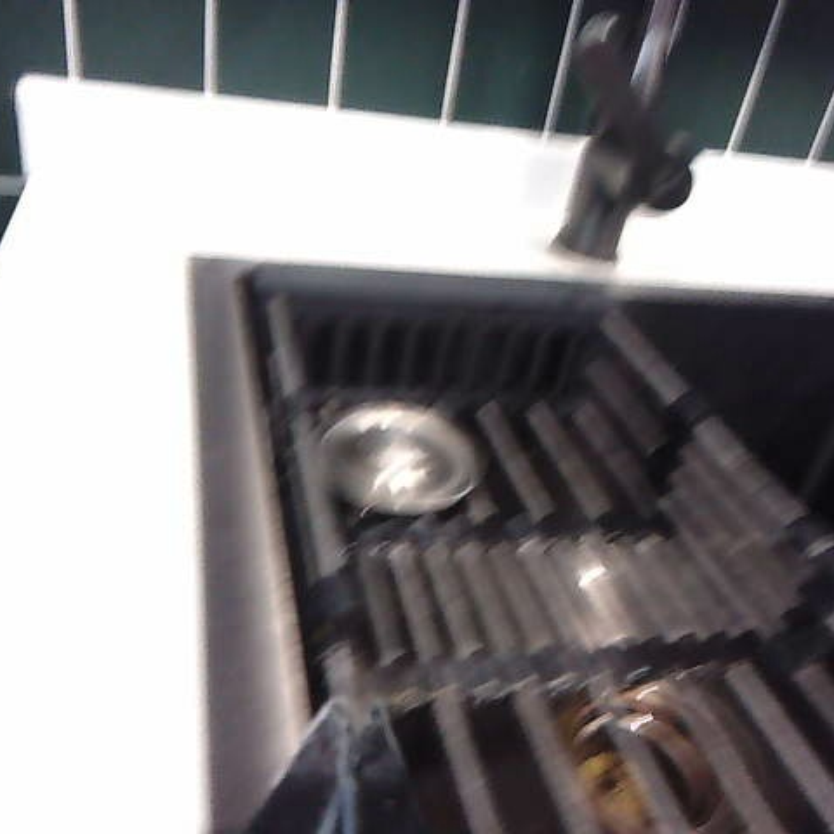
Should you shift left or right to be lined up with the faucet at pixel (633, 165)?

Right.

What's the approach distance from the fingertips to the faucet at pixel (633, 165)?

38.5 centimetres.

